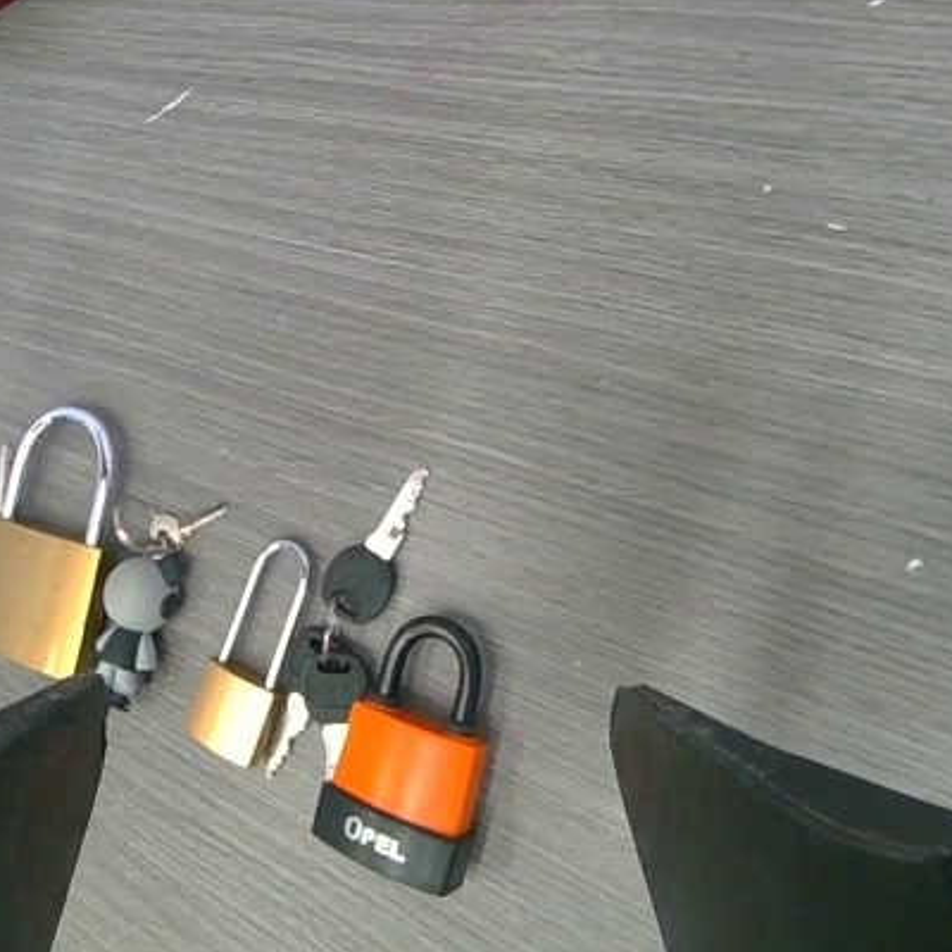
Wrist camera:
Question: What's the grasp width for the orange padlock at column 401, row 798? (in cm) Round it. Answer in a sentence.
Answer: A grasp on the orange padlock at column 401, row 798 requires a jaw opening of about 4 centimeters.

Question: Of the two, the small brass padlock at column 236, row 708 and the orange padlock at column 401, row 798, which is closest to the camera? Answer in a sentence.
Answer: Of the orange padlock at column 401, row 798 and the small brass padlock at column 236, row 708, the one nearer the lens is the orange padlock.

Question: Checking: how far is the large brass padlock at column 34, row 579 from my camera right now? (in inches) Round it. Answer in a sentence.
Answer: In this image, the depth of the large brass padlock at column 34, row 579 is roughly 14 inches.

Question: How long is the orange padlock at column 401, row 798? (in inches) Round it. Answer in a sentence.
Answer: The length of the orange padlock at column 401, row 798 is about 3 inches.

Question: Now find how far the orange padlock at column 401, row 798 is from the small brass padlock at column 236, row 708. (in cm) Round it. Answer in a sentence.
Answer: Going straight from the small brass padlock at column 236, row 708 to the orange padlock at column 401, row 798 covers 7 centimeters.

